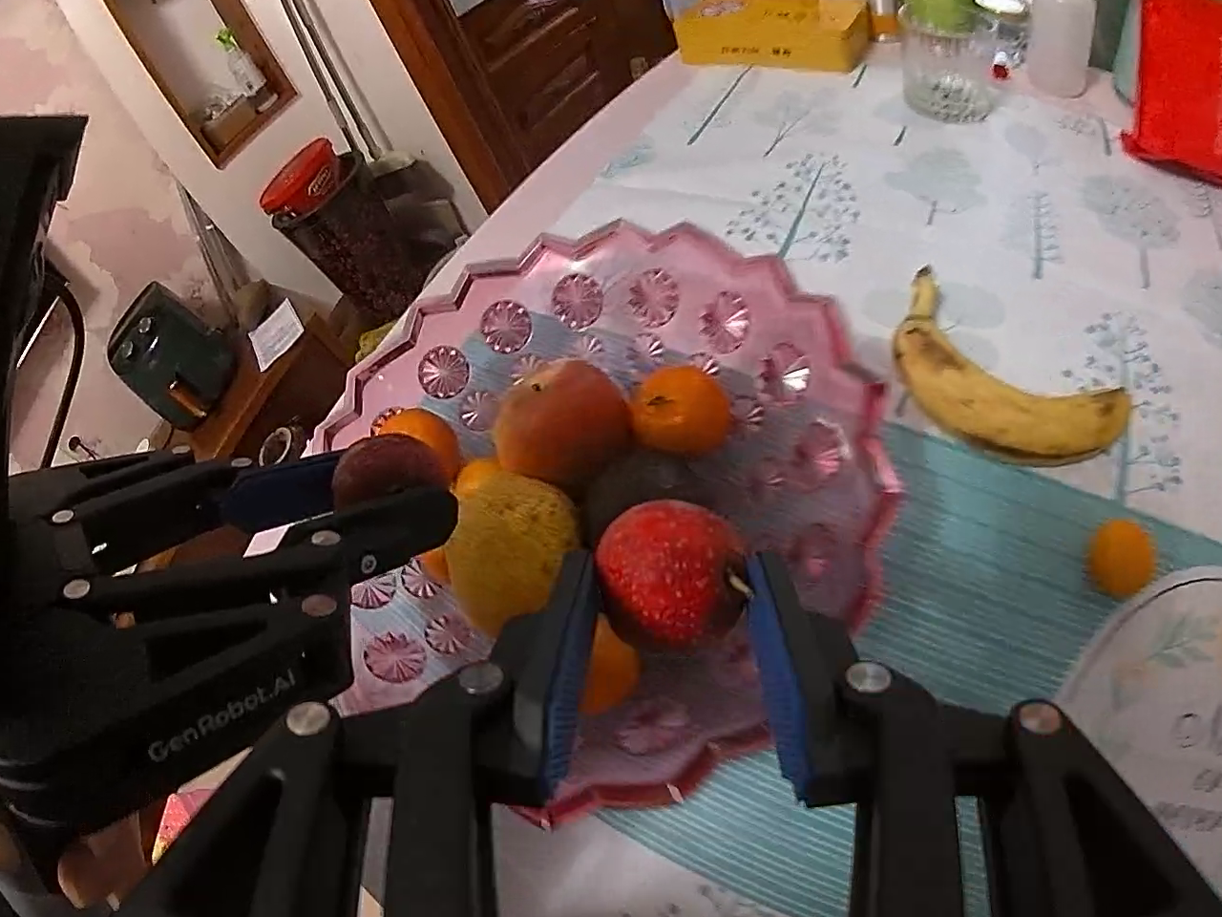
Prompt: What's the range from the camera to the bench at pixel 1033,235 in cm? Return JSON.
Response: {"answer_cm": 32.1}

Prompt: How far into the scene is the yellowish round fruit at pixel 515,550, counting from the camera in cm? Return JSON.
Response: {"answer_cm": 21.0}

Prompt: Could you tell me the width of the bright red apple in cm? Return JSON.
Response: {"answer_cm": 2.9}

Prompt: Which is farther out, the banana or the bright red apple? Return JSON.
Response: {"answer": "banana"}

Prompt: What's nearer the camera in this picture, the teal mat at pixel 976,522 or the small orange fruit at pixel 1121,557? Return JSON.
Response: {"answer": "small orange fruit"}

